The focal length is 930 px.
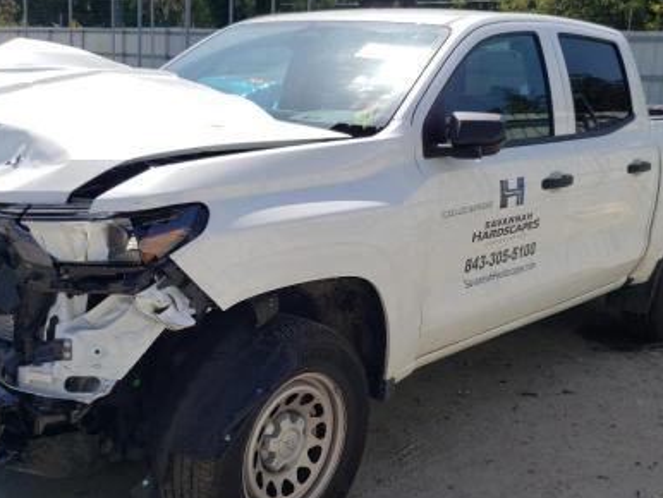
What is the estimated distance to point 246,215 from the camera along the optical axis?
3.06 metres

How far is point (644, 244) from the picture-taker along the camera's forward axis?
553cm

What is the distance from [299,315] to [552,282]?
161 cm

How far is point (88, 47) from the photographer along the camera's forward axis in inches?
1203

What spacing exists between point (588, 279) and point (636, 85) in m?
1.25

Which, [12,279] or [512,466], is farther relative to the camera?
[512,466]

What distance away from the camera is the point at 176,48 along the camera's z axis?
26465 mm

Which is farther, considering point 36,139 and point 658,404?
point 658,404

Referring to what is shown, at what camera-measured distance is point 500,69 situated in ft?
14.5

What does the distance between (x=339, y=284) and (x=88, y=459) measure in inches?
45.1

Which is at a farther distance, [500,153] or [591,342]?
[591,342]

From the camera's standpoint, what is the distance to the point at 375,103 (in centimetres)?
386

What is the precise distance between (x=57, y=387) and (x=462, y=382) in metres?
2.98

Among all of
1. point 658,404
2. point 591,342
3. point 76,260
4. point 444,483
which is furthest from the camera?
point 591,342

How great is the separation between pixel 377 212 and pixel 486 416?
6.00 feet

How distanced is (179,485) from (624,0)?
30.0 meters

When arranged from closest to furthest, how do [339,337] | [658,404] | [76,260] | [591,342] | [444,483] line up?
[76,260] → [339,337] → [444,483] → [658,404] → [591,342]

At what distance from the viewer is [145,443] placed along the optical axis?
3171 millimetres

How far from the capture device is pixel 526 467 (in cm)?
433

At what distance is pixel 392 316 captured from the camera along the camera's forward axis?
3.69 meters

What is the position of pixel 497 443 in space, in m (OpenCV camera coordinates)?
(0.81, 0.96, 4.57)

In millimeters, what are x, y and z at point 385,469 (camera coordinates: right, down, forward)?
(246, 1003, 4217)

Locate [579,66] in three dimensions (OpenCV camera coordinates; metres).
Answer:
(1.32, -0.97, 5.00)
